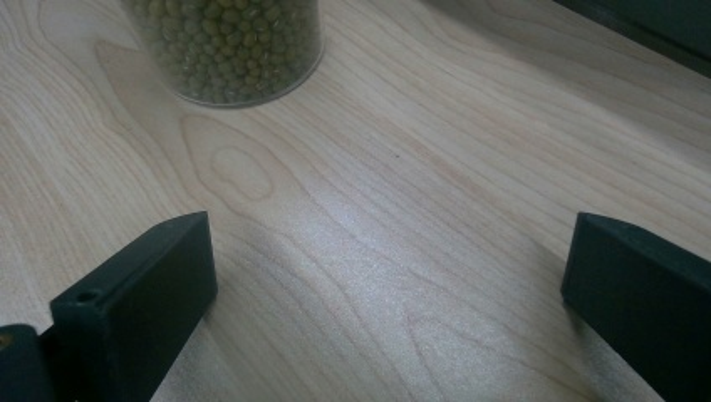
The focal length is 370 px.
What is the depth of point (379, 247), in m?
0.10
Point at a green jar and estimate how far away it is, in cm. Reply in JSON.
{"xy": [235, 49], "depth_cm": 10.2}
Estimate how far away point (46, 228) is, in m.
0.10
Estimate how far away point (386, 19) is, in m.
0.14
